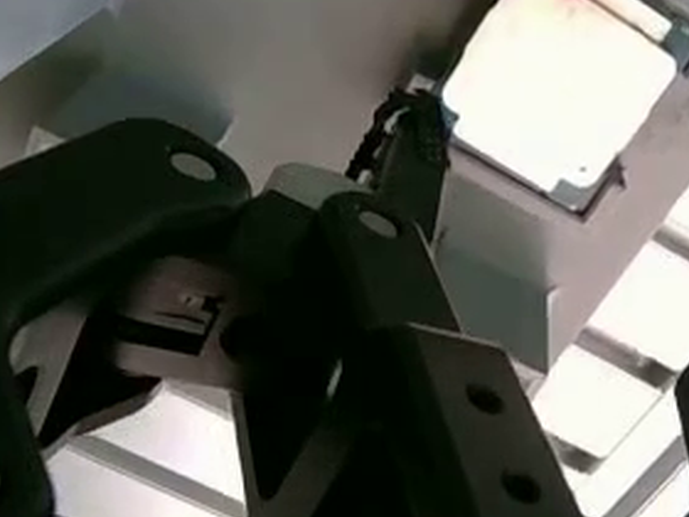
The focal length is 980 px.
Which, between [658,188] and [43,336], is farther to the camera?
[658,188]

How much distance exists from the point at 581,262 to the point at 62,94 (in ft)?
0.454

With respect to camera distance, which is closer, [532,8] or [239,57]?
[532,8]

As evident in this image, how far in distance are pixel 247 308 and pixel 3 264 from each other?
0.092 feet

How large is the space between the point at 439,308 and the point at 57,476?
256mm

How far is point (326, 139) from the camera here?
25.2cm

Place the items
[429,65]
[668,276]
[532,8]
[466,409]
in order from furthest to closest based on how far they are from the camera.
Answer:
[668,276]
[429,65]
[532,8]
[466,409]

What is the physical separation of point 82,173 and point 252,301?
22 millimetres

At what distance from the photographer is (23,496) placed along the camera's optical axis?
71mm

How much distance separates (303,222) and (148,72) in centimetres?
14.3

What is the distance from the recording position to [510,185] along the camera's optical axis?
235 millimetres

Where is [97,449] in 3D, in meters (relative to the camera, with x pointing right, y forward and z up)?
(-0.077, 0.325, -0.061)

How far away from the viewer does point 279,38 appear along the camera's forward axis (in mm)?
241

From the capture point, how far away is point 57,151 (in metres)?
0.109

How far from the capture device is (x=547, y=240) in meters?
0.254

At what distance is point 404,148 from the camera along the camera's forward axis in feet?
0.462

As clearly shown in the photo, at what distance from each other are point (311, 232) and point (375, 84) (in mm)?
133

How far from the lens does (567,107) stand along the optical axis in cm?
22.0

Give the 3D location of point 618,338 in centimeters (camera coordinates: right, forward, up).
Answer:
(7.9, 27.4, -2.3)

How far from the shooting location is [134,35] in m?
0.247

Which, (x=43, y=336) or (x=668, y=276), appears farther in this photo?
(x=668, y=276)

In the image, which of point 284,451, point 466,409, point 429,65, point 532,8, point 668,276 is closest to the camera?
point 466,409

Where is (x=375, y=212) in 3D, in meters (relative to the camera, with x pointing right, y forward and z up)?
(0.004, 0.120, 0.005)
